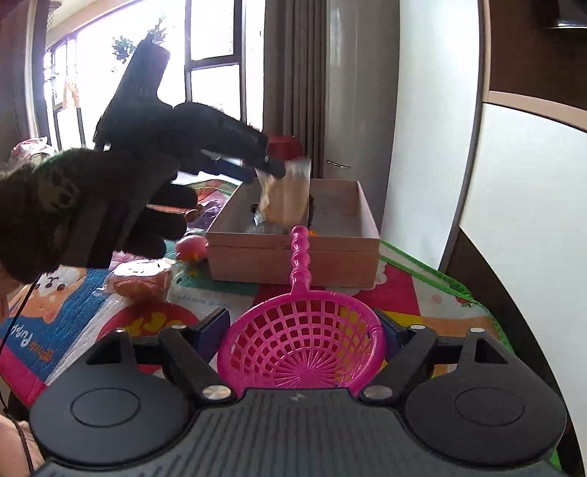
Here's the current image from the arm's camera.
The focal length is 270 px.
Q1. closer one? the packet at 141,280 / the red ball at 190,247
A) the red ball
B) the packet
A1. B)

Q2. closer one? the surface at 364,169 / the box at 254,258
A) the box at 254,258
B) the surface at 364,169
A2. A)

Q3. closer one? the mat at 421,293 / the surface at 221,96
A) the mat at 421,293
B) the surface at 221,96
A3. A)

